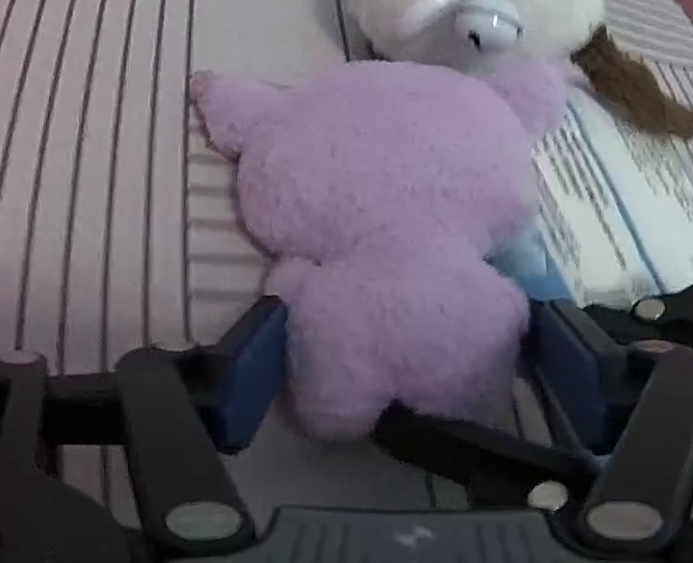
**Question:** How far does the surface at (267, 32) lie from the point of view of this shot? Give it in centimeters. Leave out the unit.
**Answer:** 23.5

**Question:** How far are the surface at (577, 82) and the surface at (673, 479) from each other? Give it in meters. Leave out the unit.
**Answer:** 0.201

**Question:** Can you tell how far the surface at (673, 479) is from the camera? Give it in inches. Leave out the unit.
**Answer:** 2.7

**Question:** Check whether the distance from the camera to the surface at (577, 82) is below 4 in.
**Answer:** no

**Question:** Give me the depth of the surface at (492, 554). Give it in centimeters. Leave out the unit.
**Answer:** 5.8

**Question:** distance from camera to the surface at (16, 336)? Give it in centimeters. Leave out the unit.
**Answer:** 15.6

